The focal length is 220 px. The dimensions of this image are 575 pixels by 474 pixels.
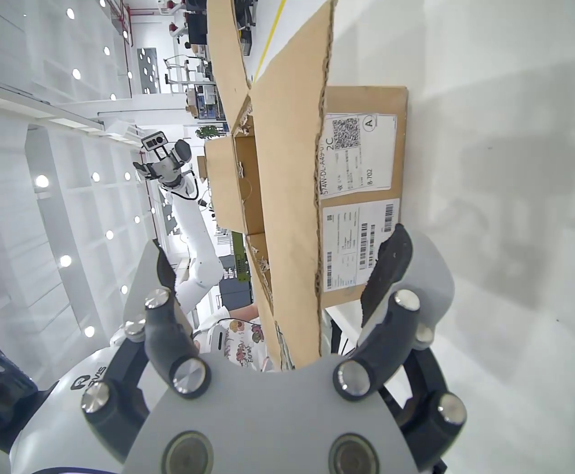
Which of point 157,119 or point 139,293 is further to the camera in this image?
point 157,119

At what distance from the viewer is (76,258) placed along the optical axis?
177.04 inches

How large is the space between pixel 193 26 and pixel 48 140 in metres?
4.024

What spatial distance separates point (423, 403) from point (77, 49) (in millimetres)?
7894

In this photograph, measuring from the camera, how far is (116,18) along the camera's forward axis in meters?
4.915

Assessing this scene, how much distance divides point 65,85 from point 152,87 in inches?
80.43

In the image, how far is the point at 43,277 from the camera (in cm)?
386.2

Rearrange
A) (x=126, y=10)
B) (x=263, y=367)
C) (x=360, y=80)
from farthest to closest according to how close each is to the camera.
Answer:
(x=126, y=10), (x=263, y=367), (x=360, y=80)

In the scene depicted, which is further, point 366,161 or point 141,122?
point 141,122

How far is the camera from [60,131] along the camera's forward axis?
430.8cm

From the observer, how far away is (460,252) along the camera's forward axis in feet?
0.615

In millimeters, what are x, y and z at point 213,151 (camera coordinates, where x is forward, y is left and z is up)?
(500, 179, 205)

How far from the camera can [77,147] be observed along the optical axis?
4745 millimetres

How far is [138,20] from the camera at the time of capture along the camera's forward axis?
498.2 centimetres

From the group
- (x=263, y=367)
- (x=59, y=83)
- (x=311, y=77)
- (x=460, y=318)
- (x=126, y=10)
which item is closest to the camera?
(x=311, y=77)

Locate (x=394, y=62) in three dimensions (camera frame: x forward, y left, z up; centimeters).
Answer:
(21.4, -11.4, 18.6)

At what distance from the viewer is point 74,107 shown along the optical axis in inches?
174.70

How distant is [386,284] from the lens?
0.084 m

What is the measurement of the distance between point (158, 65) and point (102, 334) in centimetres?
710.1

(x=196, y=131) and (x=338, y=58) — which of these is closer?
(x=338, y=58)

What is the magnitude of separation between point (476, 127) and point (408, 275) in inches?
6.25

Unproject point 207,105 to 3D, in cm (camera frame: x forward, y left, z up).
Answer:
(532.4, 211.2, 341.1)

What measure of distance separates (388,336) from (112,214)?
738.0 centimetres
